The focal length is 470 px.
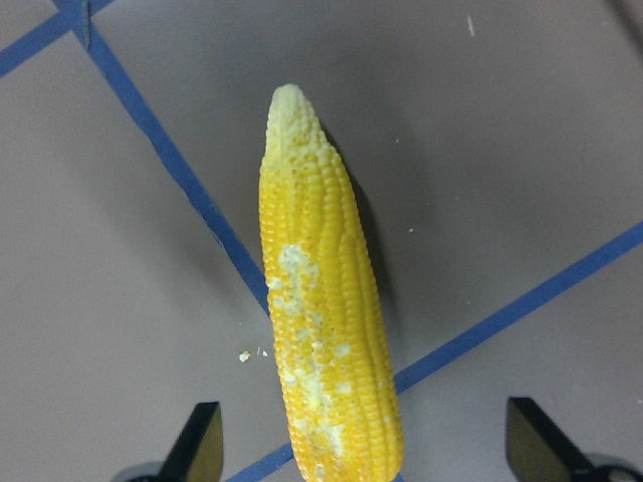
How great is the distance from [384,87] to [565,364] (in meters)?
0.17

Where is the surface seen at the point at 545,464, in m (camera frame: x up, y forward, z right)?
(-0.057, 0.119, 0.057)

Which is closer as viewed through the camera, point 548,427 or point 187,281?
point 548,427

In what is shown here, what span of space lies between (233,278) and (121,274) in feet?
0.18

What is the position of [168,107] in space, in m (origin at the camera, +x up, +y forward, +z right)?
(0.065, 0.224, -0.075)

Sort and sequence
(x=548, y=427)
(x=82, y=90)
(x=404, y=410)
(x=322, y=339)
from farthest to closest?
1. (x=404, y=410)
2. (x=82, y=90)
3. (x=322, y=339)
4. (x=548, y=427)

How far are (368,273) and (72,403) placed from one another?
0.17 m

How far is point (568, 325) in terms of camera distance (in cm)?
24.1

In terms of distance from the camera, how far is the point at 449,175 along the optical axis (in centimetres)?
23.1

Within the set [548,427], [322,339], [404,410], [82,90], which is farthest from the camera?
[404,410]

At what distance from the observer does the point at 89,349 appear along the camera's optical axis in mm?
238

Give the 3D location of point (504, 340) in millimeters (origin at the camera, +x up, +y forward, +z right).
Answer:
(-51, 242, 94)

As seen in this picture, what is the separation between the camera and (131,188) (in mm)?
228

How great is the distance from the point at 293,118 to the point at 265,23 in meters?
0.06

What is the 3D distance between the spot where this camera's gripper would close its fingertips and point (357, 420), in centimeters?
4.2

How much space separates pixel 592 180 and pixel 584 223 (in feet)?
0.07

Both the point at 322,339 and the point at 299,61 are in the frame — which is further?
the point at 299,61

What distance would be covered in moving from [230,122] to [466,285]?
14.3cm

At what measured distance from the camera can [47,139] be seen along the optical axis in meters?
0.22

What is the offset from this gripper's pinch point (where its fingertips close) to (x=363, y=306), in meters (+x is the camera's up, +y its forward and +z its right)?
(0.030, 0.039, 0.004)

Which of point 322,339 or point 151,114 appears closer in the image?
point 322,339

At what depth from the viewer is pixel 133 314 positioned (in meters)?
0.24

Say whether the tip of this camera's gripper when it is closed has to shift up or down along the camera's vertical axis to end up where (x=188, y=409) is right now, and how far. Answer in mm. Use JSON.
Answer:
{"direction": "down", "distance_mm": 29}

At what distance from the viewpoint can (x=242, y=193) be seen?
230 millimetres

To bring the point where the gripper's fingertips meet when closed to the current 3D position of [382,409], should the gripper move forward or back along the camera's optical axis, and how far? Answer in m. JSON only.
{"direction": "forward", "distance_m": 0.044}

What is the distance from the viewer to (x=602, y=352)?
0.24 m

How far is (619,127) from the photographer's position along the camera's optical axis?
9.02 inches
